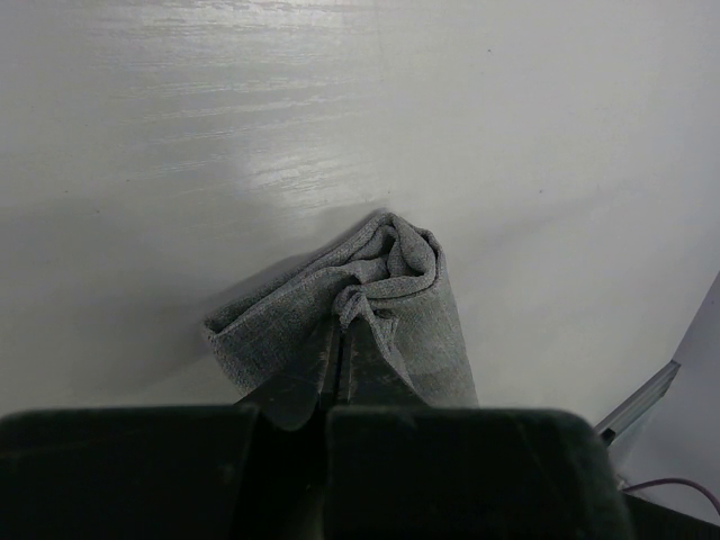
From the viewpoint of this photo, the spot at pixel <566, 117> is 20.2 centimetres away.
The spot at pixel <605, 290> appears at a camera distance of 34.3 centimetres.
The distance from the camera to the spot at pixel <77, 190> comes out to 9.8 centimetres.
In camera coordinates, the spot at pixel <351, 57> has a depth of 12.4 centimetres.
The spot at pixel <349, 93> appears at a camera distance of 12.9 centimetres.
Between the spot at pixel <421, 225> and the spot at pixel <120, 20>, the one lying at greater depth is the spot at pixel <421, 225>.
